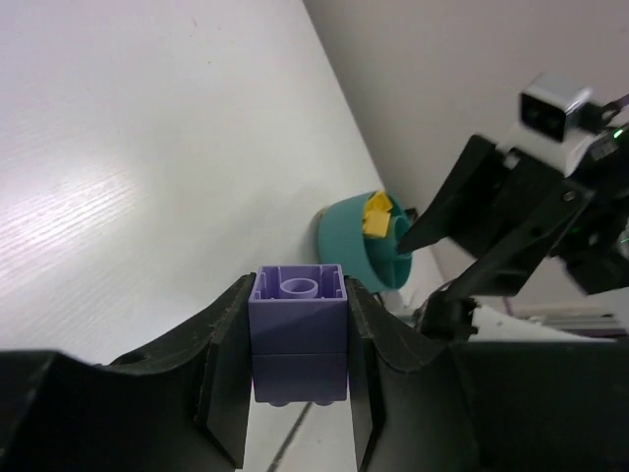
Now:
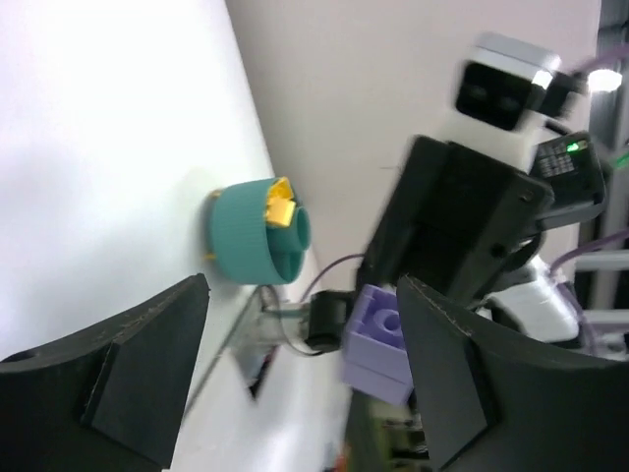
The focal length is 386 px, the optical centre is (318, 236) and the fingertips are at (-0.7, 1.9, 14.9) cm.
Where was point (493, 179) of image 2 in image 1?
[542, 178]
